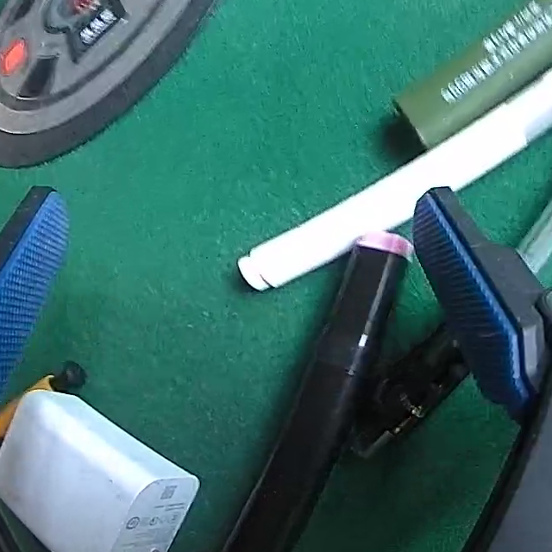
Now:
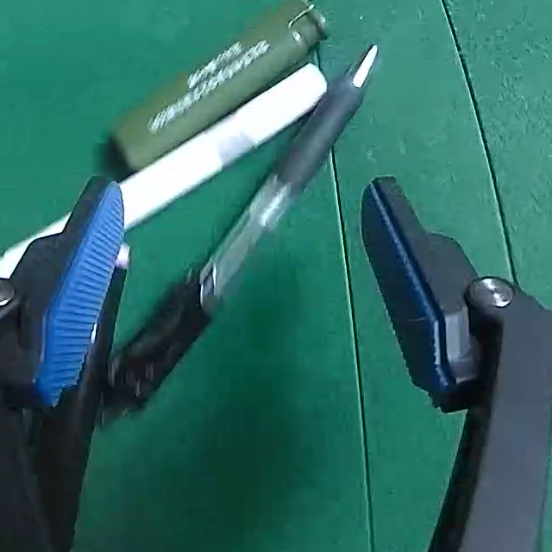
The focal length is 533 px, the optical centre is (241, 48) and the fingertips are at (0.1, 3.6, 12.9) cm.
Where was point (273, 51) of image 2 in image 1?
out of view
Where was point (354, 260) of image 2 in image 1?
out of view
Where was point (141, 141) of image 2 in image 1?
[433, 115]
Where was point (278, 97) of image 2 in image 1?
out of view
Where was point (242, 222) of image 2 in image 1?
out of view
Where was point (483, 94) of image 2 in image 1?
out of view
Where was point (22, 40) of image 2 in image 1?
[273, 19]
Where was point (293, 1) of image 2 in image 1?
out of view
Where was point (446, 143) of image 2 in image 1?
out of view
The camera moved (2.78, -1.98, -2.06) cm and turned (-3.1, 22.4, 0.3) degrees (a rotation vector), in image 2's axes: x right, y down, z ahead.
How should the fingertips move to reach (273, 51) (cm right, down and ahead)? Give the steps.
In image 1: out of view, so can't triangulate
Depth by eye ≈ 17.1 cm
Right of the camera = (x - centre x) · depth / focal length = (273 - 241) · 17.1 / 533 = 1.0 cm
Down from the camera = (y - centre y) · depth / focal length = (51 - 48) · 17.1 / 533 = 0.1 cm
From the fingertips = (right, down, depth) - fingertips = (1.0, 0.1, 17.1) - (0.1, 3.6, 12.9) = (0.9, -3.5, 4.2) cm
If I closed now, would that point be between the fingertips? no
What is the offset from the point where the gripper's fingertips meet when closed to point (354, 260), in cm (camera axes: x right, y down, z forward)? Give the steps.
In image 1: out of view, so can't triangulate
Depth by eye ≈ 14.6 cm
Right of the camera ≈ 3.3 cm
Down from the camera ≈ 6.2 cm
From the fingertips = (right, down, depth) - fingertips = (3.3, 6.2, 14.6) - (0.1, 3.6, 12.9) = (3.2, 2.6, 1.7) cm
If I closed now, would that point be between the fingertips? no
